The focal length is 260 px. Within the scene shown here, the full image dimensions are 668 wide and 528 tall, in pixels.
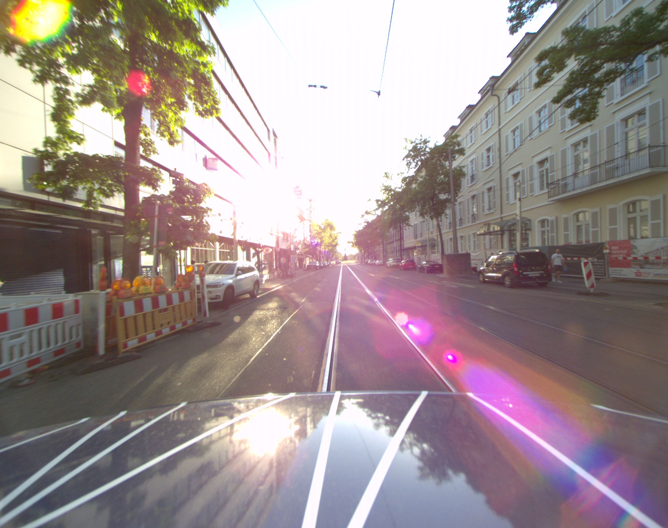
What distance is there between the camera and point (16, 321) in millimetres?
3703

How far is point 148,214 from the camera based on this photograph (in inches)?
218

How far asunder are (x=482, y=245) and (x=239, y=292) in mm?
23712

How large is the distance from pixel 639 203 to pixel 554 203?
463 centimetres

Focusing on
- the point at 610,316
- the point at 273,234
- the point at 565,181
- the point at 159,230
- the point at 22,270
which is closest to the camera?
the point at 159,230

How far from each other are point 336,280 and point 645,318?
1642 centimetres

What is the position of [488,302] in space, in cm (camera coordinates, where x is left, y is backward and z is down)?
(-546, -892, 136)

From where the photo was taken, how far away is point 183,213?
6505 mm

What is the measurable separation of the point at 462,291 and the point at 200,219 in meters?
10.9

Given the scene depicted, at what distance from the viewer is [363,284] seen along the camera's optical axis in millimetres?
16784

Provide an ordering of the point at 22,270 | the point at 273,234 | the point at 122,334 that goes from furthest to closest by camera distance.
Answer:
1. the point at 273,234
2. the point at 22,270
3. the point at 122,334

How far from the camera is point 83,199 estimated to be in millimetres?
6448

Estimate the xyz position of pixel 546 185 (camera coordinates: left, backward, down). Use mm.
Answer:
(-14363, -17008, -5262)

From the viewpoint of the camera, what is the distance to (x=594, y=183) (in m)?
13.6

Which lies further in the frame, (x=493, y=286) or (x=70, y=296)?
(x=493, y=286)

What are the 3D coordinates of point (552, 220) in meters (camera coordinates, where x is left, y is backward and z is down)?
(-14.20, -16.36, -2.79)

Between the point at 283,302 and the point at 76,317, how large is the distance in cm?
679

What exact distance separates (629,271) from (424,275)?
12.7 m

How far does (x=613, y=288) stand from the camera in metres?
10.8

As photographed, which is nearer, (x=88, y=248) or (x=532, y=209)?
(x=88, y=248)

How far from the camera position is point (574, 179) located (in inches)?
586

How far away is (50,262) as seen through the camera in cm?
870
